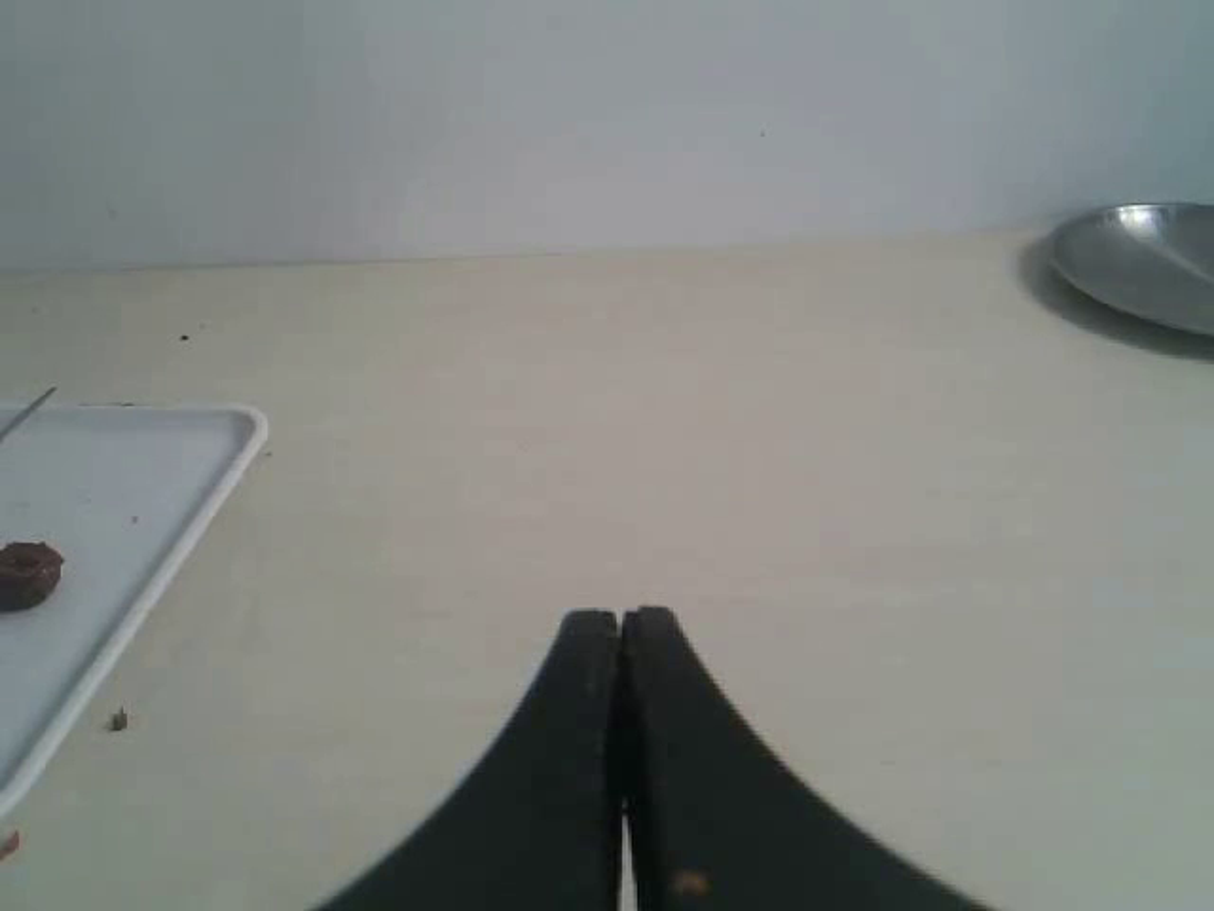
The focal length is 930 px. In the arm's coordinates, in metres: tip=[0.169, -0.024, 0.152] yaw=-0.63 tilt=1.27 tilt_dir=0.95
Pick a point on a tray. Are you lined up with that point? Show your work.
Tray: pixel (120, 484)
Going straight down, the gripper lands: below the picture
Offset right in the picture ≈ -0.240 m
Offset up in the picture ≈ 0.275 m
Picture right, in the arm's axes = (cos(yaw), sin(yaw)) = (cos(-0.63), sin(-0.63)) = (0.808, -0.589)
Picture up, in the arm's axes = (-sin(yaw), cos(yaw)) = (0.589, 0.808)
Move = offset right * picture right + offset up * picture up = -0.240 * (0.808, -0.589) + 0.275 * (0.589, 0.808) = (-0.032, 0.364) m
Target = tip + move = (0.169, -0.024) + (-0.032, 0.364) = (0.137, 0.340) m
Length of the move = sqrt((-0.032)^2 + 0.364^2) = 0.365 m
Lined up (within 0.02 m)? 0.365 >= 0.02, so no
